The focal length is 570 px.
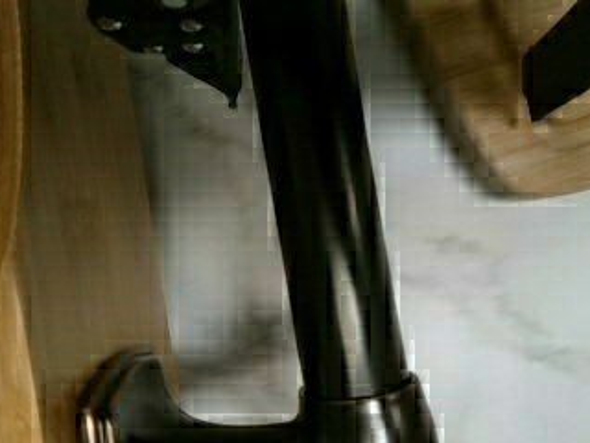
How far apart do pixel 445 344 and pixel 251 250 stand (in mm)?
76

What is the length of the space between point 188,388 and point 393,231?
9.2 cm

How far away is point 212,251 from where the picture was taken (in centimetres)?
20.2

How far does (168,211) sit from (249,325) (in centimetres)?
5.0

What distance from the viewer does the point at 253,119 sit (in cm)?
20.3

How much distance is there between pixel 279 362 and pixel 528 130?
0.114m

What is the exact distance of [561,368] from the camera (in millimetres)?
204

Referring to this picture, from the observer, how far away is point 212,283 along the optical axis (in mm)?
202

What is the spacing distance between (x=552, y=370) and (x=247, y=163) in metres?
0.129

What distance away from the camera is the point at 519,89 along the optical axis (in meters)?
0.188

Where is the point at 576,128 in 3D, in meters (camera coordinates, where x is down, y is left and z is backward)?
(-0.030, -0.091, -0.189)

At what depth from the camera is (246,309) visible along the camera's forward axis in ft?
0.664

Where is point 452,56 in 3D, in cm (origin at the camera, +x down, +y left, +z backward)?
(-5.4, -5.1, -18.8)

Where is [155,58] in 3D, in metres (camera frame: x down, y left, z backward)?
(-0.059, 0.050, -0.203)

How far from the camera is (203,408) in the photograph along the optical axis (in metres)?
0.202

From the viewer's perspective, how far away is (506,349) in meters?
0.204

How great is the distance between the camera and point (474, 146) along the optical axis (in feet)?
0.624

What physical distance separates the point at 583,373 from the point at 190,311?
139 mm
